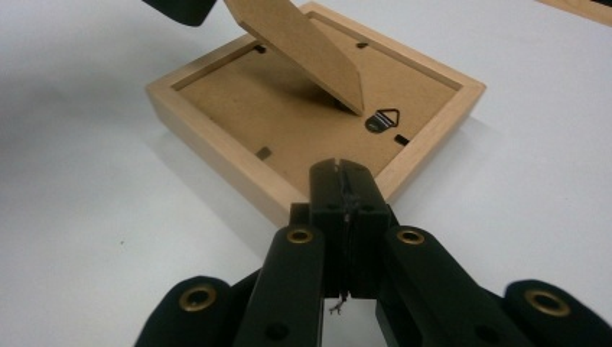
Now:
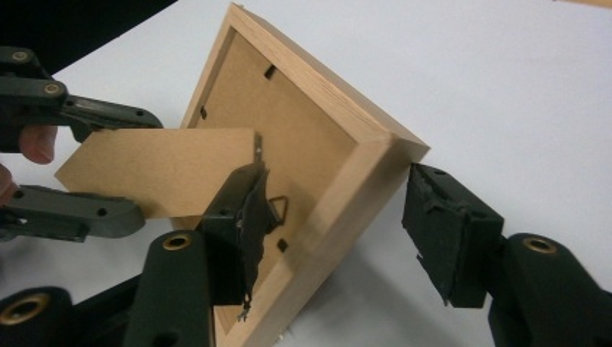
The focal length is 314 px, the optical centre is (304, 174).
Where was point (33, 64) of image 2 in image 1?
moved
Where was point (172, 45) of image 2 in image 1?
out of view
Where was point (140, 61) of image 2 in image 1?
out of view
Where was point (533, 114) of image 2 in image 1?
[507, 77]
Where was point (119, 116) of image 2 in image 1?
moved
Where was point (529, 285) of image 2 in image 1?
on the gripper
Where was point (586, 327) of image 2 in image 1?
on the gripper
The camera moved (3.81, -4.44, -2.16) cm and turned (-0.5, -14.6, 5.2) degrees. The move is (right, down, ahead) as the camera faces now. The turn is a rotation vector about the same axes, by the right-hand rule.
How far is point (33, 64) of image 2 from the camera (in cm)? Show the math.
Same point in image 1: it moved, so can't triangulate
Depth ≈ 14.1 cm
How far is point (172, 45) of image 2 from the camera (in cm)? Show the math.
Same point in image 1: out of view, so can't triangulate
Depth ≈ 35.1 cm
